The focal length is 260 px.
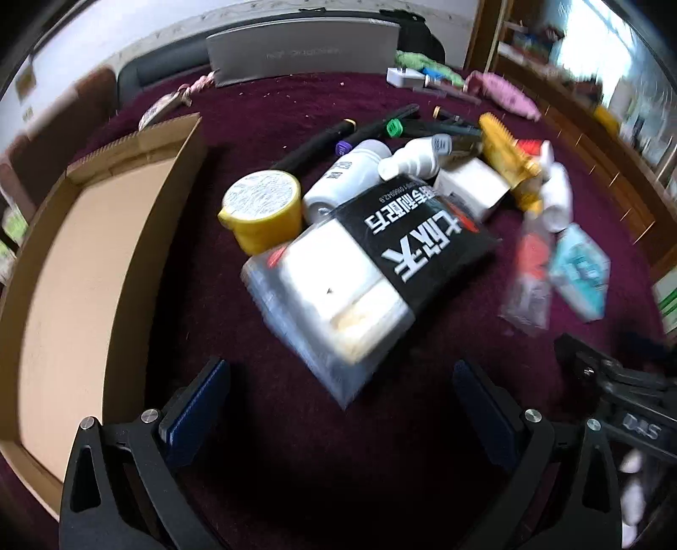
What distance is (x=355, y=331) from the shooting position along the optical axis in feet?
0.308

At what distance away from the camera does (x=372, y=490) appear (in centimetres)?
9.0

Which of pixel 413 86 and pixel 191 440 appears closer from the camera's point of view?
pixel 191 440

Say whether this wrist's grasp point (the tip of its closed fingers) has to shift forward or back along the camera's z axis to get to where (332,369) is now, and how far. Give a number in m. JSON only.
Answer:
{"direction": "back", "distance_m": 0.039}

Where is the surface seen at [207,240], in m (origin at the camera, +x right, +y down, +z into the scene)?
(-0.082, -0.028, 0.145)

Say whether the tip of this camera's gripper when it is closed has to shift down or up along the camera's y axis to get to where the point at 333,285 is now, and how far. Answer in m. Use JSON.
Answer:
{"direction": "up", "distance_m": 0.035}

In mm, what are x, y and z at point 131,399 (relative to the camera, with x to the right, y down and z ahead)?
(-94, 52, 81)

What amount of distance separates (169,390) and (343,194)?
137mm

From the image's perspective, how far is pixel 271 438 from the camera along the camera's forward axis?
99mm

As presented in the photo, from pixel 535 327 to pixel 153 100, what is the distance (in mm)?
582

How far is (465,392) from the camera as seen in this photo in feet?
0.312

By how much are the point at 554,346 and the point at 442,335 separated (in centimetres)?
9.0

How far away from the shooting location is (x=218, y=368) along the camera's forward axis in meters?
0.096

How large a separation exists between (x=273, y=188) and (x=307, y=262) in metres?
0.049

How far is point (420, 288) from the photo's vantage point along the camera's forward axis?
10.3 cm

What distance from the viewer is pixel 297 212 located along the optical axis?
130 mm

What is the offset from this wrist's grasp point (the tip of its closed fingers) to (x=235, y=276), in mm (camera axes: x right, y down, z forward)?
(-57, -40, 5)

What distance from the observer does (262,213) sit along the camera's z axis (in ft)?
0.379

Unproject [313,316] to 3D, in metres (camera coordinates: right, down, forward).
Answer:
(-0.010, 0.011, 0.096)

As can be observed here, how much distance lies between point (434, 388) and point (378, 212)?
3.49 inches

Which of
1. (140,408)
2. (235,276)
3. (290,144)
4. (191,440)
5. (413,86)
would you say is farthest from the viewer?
(413,86)

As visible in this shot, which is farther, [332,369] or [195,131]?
[195,131]

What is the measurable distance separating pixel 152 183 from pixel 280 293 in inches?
6.86

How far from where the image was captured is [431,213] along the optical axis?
0.121 meters

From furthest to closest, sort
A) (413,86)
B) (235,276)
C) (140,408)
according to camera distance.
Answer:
(413,86) → (235,276) → (140,408)

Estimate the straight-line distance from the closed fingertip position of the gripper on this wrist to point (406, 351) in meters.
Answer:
0.034

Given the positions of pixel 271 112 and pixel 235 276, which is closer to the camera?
pixel 235 276
